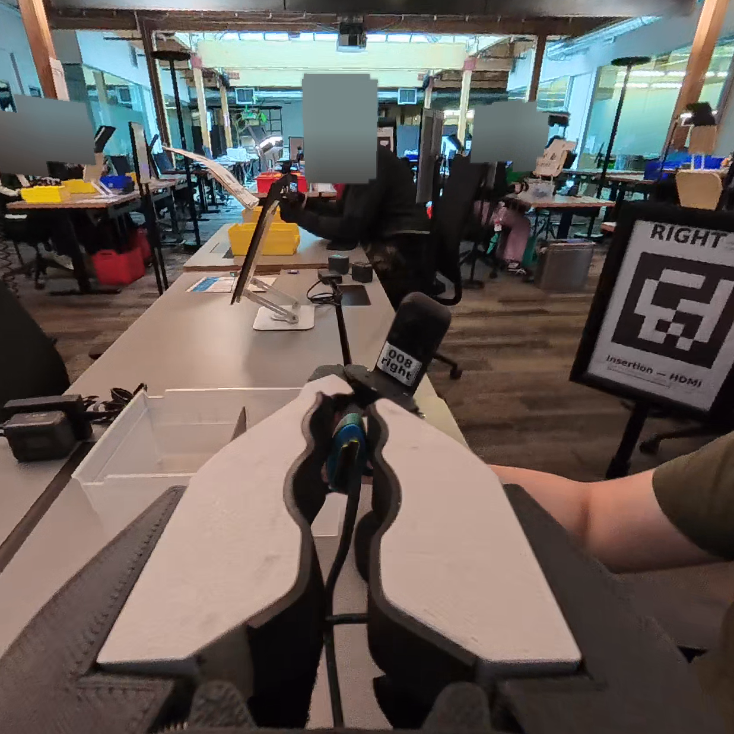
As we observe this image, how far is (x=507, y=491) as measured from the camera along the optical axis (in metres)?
0.092

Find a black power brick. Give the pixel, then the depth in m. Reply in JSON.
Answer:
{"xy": [38, 431], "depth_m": 0.656}

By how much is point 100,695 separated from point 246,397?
0.641 m

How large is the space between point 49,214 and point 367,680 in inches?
190.18

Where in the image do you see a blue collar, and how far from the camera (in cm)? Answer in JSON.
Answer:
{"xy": [346, 442], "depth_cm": 12.5}

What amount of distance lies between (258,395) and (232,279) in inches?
49.74

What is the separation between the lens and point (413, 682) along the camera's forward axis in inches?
2.61

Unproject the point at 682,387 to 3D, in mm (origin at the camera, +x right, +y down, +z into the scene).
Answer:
(515, 45, 804)

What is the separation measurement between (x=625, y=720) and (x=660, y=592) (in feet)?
2.349

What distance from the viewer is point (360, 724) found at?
1.115 feet

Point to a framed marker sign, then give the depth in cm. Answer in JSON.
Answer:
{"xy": [685, 310], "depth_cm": 77.7}

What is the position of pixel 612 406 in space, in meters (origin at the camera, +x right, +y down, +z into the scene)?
(1.212, 0.230, 2.415)

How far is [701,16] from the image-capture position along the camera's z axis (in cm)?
568.4

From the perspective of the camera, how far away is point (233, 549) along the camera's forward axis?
0.249 feet

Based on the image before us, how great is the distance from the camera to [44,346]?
120.7 centimetres

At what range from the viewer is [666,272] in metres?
0.783

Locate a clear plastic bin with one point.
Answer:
(164,439)

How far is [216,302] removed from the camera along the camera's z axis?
156.6 centimetres
